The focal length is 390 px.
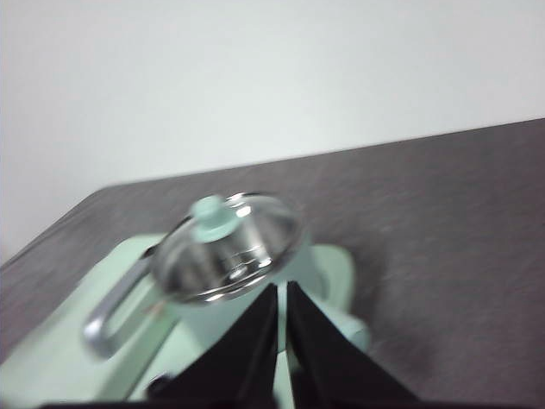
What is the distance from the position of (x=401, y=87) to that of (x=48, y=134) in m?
0.896

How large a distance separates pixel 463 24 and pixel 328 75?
230 millimetres

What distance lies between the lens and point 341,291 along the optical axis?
15.58 inches

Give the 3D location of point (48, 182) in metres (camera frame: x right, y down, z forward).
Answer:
(-0.657, -0.065, 1.162)

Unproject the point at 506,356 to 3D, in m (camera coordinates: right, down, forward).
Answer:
(0.205, 0.133, 0.338)

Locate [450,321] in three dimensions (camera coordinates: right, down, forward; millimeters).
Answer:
(177, 116, 385)

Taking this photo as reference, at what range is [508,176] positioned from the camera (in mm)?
541

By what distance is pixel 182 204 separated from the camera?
0.828 meters

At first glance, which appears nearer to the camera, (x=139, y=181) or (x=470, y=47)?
(x=470, y=47)

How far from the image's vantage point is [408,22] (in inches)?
24.73

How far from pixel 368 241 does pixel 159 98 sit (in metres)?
0.589

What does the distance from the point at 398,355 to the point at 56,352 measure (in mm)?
348

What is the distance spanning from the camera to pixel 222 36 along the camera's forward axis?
29.35 inches

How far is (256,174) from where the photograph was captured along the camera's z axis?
827mm

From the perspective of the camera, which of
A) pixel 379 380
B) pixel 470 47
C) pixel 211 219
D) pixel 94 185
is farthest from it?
pixel 94 185

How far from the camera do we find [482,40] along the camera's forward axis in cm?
60.5

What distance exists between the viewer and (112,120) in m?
0.950

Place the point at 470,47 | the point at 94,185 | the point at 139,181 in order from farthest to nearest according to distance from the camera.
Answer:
the point at 94,185, the point at 139,181, the point at 470,47

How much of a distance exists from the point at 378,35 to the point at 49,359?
2.137ft

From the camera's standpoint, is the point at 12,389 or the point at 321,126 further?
the point at 321,126

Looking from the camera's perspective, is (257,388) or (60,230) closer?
(257,388)

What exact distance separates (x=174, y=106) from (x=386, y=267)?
0.610 m

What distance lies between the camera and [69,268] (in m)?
0.749
